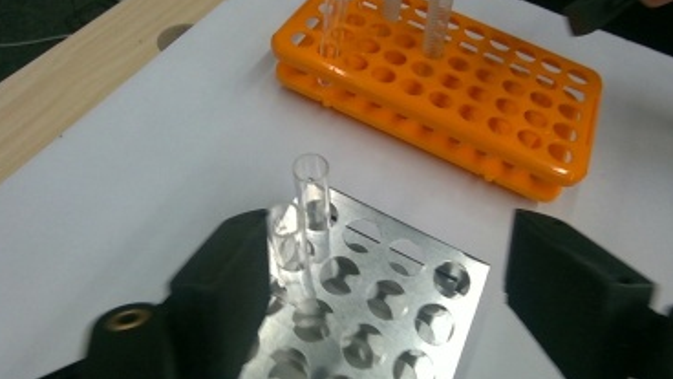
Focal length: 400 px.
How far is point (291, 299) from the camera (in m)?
0.172
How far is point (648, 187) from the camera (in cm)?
33.1
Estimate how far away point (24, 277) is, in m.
0.232
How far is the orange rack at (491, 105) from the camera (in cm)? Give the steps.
Real span ≈ 24.1 cm
Opposite edges: (291, 18), (592, 147)
Span in pixels = √((592 − 291)² + (147 − 18)²) = 327 px
Depth = focal length × real span ÷ span in pixels = 400 × 24.1 ÷ 327 = 29.5 cm
